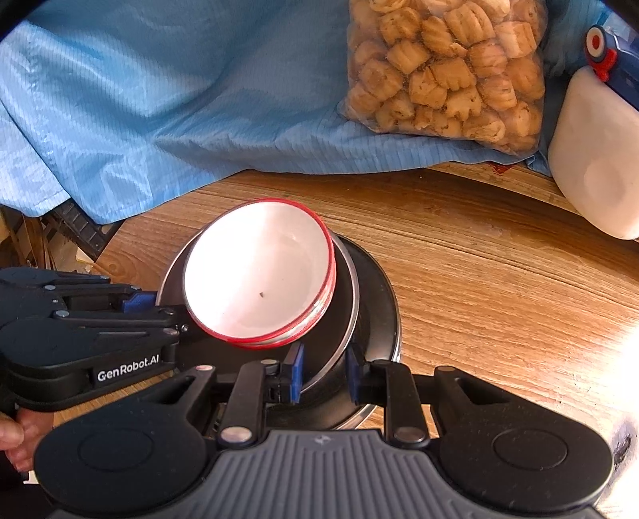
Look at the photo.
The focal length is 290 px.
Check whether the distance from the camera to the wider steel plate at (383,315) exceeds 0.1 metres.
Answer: yep
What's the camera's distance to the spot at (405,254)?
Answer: approximately 0.241 metres
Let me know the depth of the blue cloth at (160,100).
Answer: approximately 0.259 metres
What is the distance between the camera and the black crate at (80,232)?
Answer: approximately 0.292 metres
